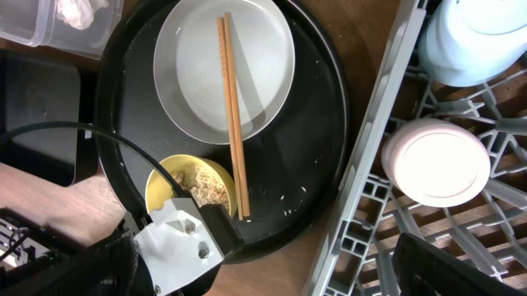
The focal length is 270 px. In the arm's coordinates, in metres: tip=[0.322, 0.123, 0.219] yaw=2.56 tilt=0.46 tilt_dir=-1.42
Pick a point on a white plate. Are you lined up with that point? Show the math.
White plate: pixel (187, 64)
Going straight down, the gripper lands at: (324, 162)
Error right in the image ≈ -0.178 m
Error up in the image ≈ 0.121 m
Image right, in the arm's axes = (cos(yaw), sin(yaw)) = (cos(2.56), sin(2.56)) = (-0.836, 0.549)
Image up, in the arm's axes = (-sin(yaw), cos(yaw)) = (-0.549, -0.836)
Move = error right × image right + error up × image up = -0.178 × (-0.836, 0.549) + 0.121 × (-0.549, -0.836) = (0.082, -0.199) m
New position = tip + move = (0.322, 0.123) + (0.082, -0.199) = (0.404, -0.076) m
Length of the move = √(0.082² + (-0.199)²) = 0.215 m
Lined up (within 0.02 m)? 0.215 ≥ 0.02, so no
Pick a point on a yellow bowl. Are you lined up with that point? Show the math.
Yellow bowl: pixel (178, 163)
Going straight down, the gripper lands at: (324, 162)
Error right in the image ≈ -0.179 m
Error up in the image ≈ -0.006 m
Image right, in the arm's axes = (cos(yaw), sin(yaw)) = (cos(2.56), sin(2.56)) = (-0.836, 0.549)
Image up, in the arm's axes = (-sin(yaw), cos(yaw)) = (-0.549, -0.836)
Move = error right × image right + error up × image up = -0.179 × (-0.836, 0.549) + (-0.006) × (-0.549, -0.836) = (0.153, -0.093) m
New position = tip + move = (0.322, 0.123) + (0.153, -0.093) = (0.475, 0.030) m
Length of the move = √(0.153² + (-0.093)²) = 0.179 m
Lined up (within 0.02 m)? 0.179 ≥ 0.02, so no
